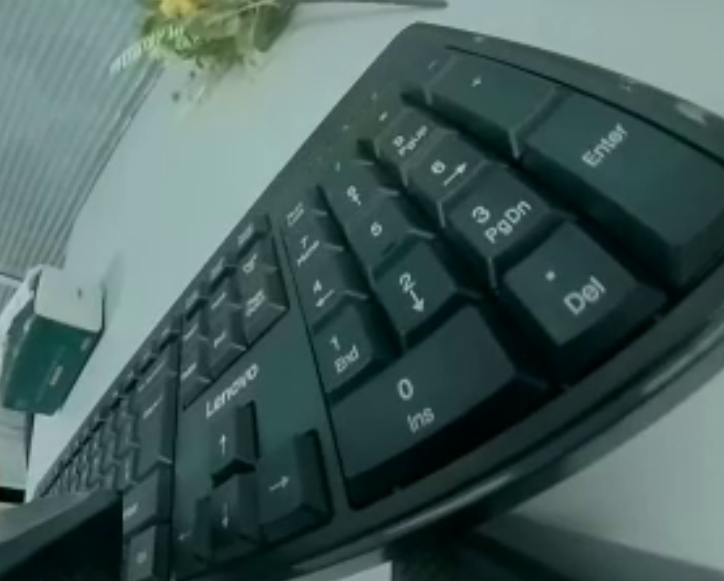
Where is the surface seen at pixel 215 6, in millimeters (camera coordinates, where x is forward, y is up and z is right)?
(254, 222, -100)

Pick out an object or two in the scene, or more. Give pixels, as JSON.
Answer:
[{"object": "keyboard", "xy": [461, 294]}]

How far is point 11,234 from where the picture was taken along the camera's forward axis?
0.685 meters

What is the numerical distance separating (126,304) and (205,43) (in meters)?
0.246

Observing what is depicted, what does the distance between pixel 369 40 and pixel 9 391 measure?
46.9cm

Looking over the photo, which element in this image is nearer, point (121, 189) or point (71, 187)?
point (121, 189)

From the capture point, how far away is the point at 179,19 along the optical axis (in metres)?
0.274

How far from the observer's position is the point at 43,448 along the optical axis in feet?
1.206

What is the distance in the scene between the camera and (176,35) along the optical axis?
0.931ft

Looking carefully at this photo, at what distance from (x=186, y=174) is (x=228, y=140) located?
0.213ft

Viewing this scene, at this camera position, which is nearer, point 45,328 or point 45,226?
point 45,328

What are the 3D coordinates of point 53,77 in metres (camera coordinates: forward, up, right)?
(0.510, 0.396, -0.518)

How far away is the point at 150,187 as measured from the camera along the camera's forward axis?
0.381 meters

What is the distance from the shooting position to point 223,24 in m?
0.263

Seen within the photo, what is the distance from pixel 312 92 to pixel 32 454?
577mm

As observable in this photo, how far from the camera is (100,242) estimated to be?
466 millimetres

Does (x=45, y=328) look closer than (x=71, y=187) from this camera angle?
Yes

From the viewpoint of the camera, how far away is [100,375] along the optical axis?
0.305 m
